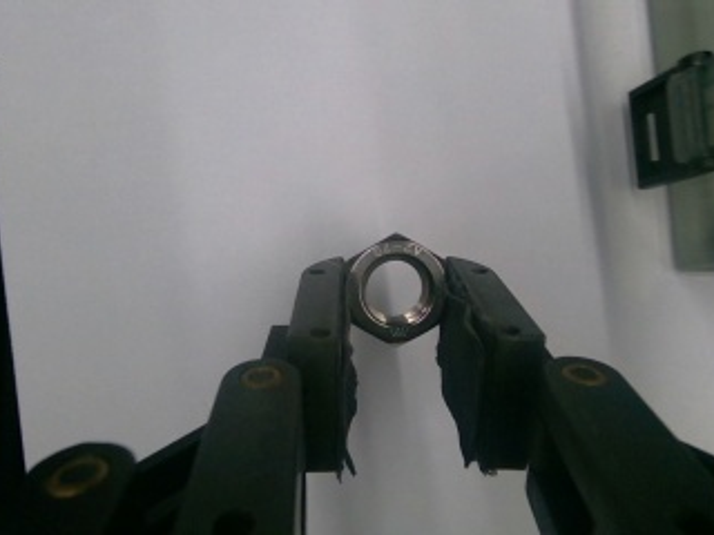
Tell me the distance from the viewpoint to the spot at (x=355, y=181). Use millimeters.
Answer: 130mm
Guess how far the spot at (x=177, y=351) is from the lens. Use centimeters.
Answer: 12.7cm
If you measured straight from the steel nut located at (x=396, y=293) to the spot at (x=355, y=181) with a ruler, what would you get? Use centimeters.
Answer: 3.2cm
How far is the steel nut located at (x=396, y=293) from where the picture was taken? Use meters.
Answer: 0.123m
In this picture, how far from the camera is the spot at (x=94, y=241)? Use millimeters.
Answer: 126mm
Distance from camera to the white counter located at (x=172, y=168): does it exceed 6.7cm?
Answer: yes
